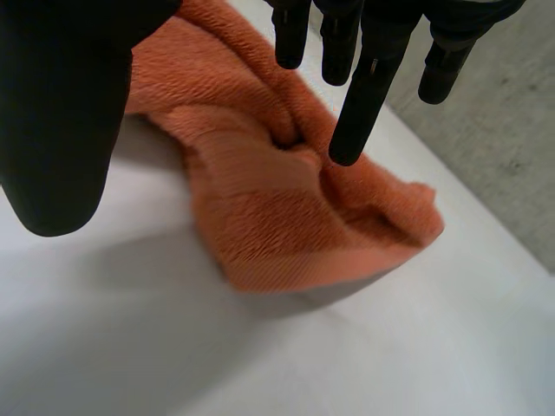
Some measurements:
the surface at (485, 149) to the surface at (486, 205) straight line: 95mm
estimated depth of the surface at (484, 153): 568mm
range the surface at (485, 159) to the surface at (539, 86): 126mm
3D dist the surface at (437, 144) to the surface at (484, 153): 77mm
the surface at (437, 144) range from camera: 614mm
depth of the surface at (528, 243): 542mm
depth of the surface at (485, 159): 568mm
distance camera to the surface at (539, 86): 510mm
